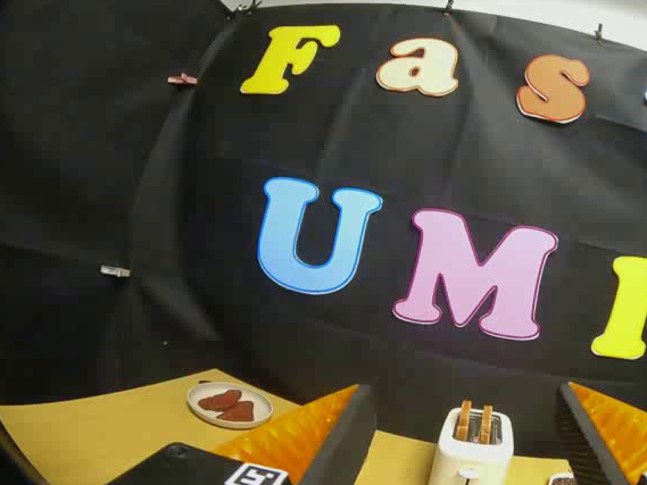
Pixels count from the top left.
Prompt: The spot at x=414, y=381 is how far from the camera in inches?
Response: 32

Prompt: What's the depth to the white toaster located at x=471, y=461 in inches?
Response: 17

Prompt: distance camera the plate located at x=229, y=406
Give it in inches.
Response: 31

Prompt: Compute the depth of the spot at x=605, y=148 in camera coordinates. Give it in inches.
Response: 28

